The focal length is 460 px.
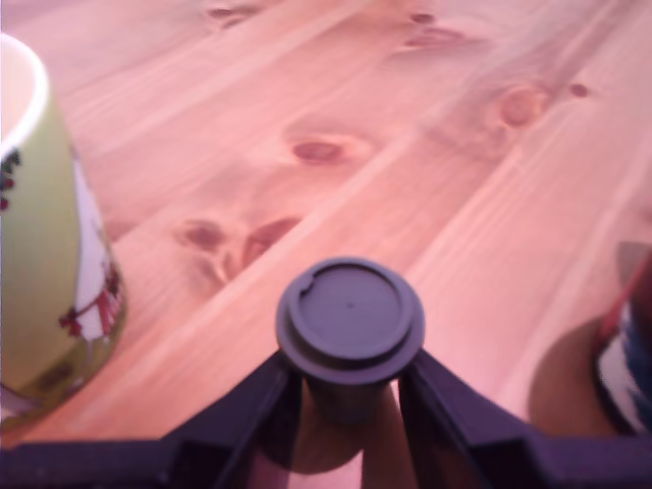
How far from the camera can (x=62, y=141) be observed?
0.10 meters

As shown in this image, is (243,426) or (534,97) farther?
(534,97)

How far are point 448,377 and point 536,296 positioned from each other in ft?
0.26

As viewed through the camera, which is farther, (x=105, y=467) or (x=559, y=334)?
(x=559, y=334)

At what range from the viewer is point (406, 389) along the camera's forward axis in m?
0.11

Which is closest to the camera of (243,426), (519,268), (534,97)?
(243,426)

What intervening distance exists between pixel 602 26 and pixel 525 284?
9.07 inches

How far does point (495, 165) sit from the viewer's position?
20.7 cm

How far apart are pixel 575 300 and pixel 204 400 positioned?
12.8cm

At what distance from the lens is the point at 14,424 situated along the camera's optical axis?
0.413 feet

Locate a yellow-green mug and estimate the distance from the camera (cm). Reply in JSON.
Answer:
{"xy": [41, 233], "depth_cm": 9.8}

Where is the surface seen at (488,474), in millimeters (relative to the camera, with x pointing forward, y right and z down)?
(64, 22, 31)

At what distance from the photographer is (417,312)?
112mm

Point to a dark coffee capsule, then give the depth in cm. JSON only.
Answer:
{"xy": [349, 316], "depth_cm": 10.9}

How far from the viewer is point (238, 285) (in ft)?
0.53

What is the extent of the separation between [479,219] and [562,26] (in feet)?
0.63

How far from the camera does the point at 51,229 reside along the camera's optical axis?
0.10 meters

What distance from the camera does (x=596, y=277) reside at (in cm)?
16.9

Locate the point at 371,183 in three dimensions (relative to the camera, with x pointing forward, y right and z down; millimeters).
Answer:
(197, 18, -28)
